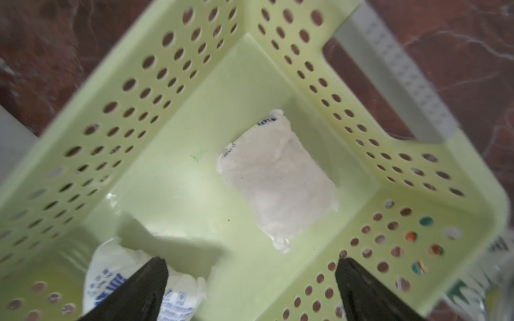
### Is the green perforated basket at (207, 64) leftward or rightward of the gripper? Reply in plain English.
In the photo, the green perforated basket at (207, 64) is found to the left of the gripper.

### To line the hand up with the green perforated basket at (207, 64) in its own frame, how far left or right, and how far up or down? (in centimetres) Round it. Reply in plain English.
The sideways and vertical offset from the gripper's axis to the green perforated basket at (207, 64) is 4 centimetres left and 9 centimetres up.

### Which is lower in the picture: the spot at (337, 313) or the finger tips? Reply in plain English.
The spot at (337, 313) is lower in the picture.

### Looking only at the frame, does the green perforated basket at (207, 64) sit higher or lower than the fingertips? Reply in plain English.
In the frame, the green perforated basket at (207, 64) appears higher than the fingertips.

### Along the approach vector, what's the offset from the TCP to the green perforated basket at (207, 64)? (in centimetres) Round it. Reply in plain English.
The along-axis distance from the fingertips to the green perforated basket at (207, 64) works out to 10 centimetres.

